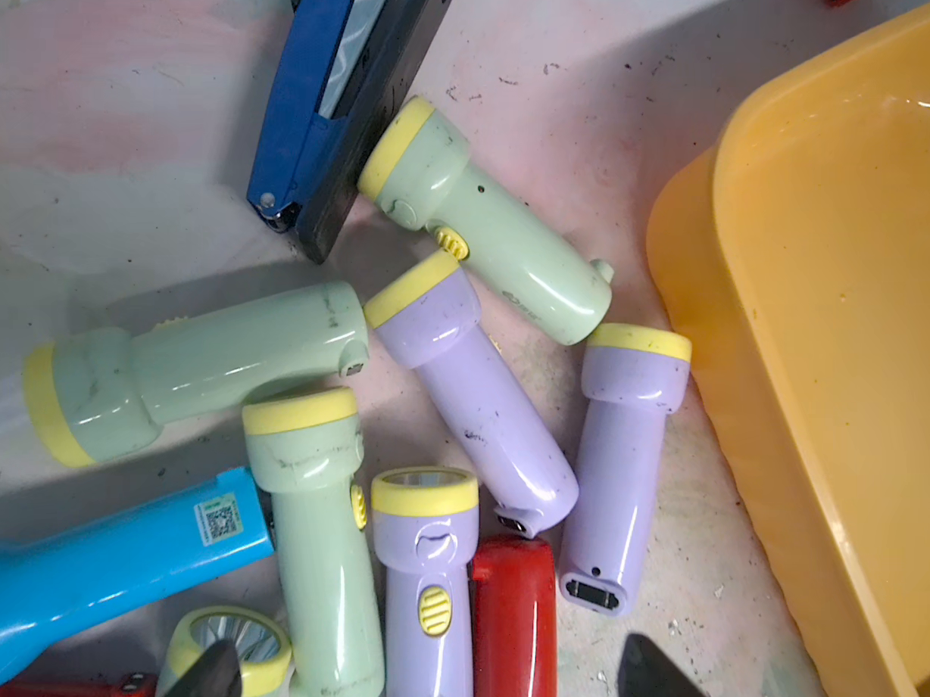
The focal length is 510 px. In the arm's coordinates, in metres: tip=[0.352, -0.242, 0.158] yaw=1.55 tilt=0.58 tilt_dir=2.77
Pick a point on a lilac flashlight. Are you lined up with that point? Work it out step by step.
Lilac flashlight: pixel (429, 623)
Where the gripper would land: (367, 508)
Gap right in the image ~ 0.023 m
Gap up in the image ~ -0.041 m
Image right, in the arm's axes = (cos(yaw), sin(yaw)) = (cos(1.55), sin(1.55)) = (0.021, 1.000)
Image up, in the arm's axes = (-sin(yaw), cos(yaw)) = (-1.000, 0.021)
Move = gap right * image right + gap up * image up = 0.023 * (0.021, 1.000) + (-0.041) * (-1.000, 0.021) = (0.041, 0.022) m
New position = tip + move = (0.352, -0.242) + (0.041, 0.022) = (0.393, -0.220) m
Length of the move = sqrt(0.041**2 + 0.022**2) = 0.047 m
Lined up (within 0.02 m)? 0.047 >= 0.02, so no
